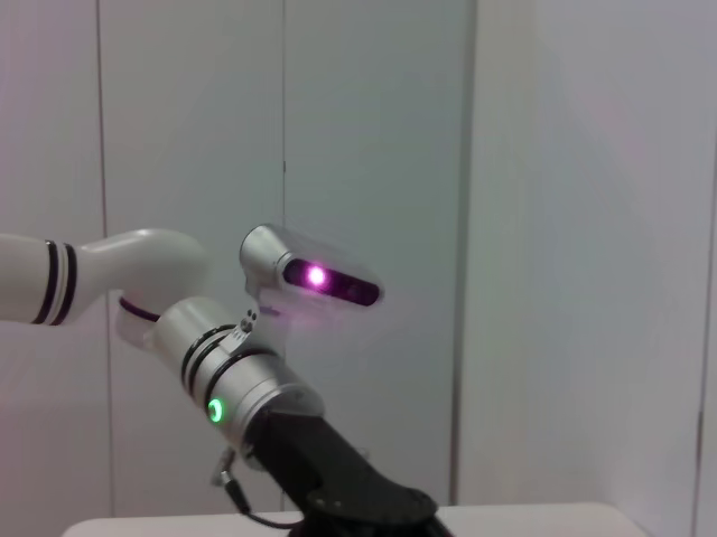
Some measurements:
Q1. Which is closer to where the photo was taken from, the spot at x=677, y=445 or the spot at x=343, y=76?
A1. The spot at x=677, y=445

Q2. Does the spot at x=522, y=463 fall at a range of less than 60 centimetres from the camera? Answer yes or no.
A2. No

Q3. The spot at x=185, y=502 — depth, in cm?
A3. Approx. 136.1 centimetres

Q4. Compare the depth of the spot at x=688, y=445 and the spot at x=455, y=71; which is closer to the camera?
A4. The spot at x=688, y=445

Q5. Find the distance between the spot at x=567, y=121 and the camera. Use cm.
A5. Approx. 79.7 centimetres

